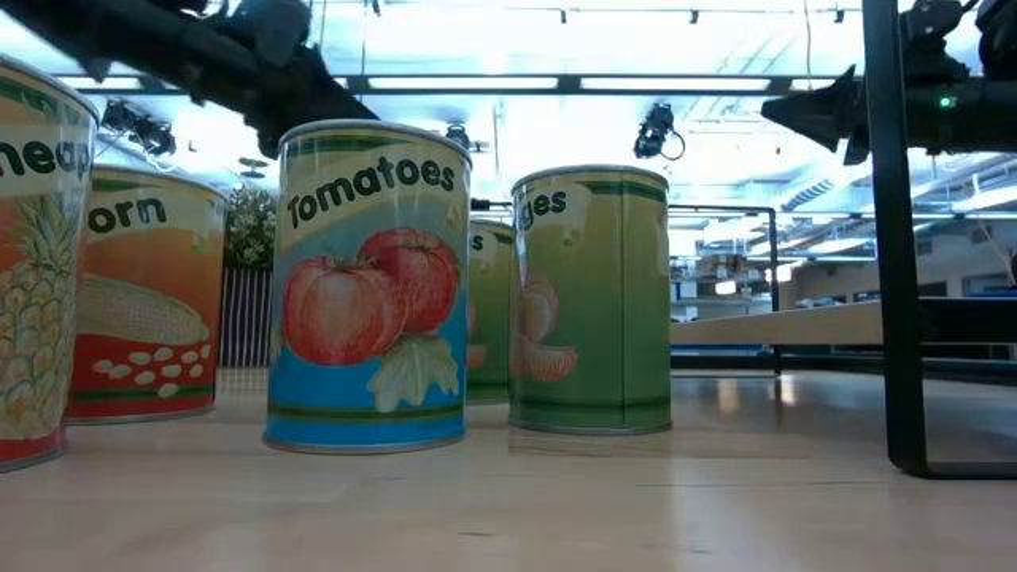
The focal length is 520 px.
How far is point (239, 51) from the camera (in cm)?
40.3
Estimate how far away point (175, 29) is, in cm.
38.6
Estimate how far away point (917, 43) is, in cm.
41.1
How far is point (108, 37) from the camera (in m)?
0.377
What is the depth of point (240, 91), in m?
0.409
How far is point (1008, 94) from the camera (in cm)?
39.1
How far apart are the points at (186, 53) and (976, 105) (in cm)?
60.3
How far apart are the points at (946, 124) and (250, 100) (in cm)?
55.0
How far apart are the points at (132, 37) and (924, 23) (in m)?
0.600
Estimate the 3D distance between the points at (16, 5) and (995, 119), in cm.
72.3
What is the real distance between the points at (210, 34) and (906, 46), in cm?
51.5
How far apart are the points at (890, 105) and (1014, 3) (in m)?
0.149
